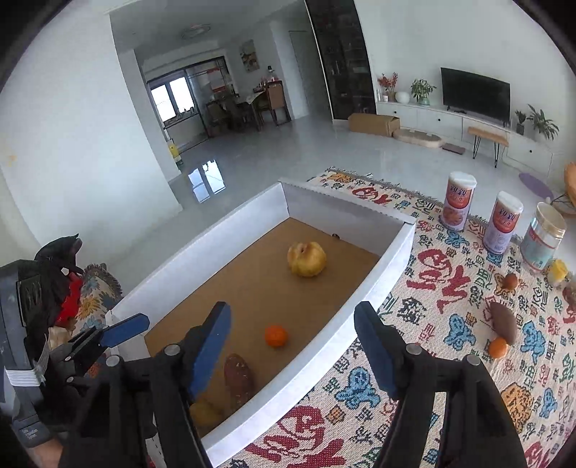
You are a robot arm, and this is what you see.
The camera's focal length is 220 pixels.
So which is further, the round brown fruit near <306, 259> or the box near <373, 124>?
the box

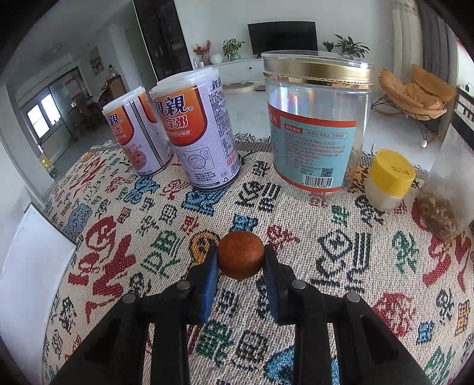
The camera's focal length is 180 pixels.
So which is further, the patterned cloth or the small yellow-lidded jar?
the patterned cloth

